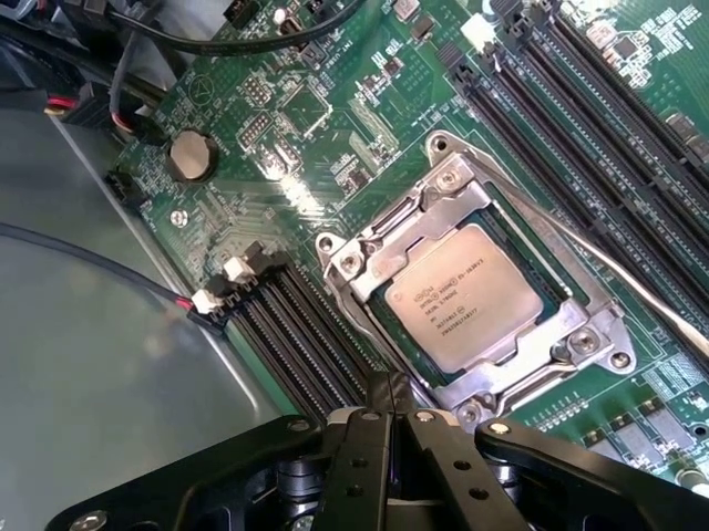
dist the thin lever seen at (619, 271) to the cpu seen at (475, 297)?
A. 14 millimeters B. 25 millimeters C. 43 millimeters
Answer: C.
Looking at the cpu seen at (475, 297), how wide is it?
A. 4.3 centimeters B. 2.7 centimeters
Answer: A.
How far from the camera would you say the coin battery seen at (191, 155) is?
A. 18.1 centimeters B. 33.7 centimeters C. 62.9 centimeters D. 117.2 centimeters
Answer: A.
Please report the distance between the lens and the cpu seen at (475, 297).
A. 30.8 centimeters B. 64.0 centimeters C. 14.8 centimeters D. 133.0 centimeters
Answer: C.
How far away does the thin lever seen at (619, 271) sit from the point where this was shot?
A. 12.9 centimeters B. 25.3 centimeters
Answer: A.
